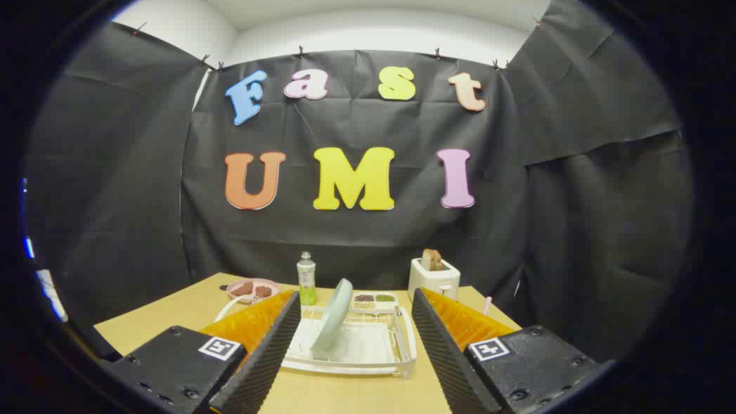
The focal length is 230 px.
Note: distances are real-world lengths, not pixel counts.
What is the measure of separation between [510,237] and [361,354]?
896 mm

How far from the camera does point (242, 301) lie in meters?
0.604

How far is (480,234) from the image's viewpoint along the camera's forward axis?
948mm

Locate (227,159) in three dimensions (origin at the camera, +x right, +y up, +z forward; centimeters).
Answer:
(-67.0, 26.2, 91.0)

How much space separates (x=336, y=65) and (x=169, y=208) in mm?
1201

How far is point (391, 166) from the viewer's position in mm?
967

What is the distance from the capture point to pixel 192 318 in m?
0.419

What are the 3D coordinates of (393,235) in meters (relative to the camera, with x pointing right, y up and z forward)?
(0.107, -0.139, 0.947)

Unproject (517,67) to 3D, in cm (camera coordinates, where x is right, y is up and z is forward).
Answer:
(84.8, 88.7, 80.0)

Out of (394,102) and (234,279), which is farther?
(394,102)

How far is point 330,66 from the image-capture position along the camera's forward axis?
966 millimetres

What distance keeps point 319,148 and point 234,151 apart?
427 millimetres

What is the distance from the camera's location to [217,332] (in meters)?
0.070

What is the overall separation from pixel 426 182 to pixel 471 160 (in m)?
0.256

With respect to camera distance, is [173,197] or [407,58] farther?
[407,58]

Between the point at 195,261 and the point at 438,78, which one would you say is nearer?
the point at 195,261

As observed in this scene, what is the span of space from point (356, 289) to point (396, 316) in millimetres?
451

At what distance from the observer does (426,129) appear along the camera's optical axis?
0.972m

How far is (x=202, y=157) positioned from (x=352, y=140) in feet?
2.495

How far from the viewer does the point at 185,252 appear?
0.857m

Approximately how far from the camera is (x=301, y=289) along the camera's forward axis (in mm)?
685
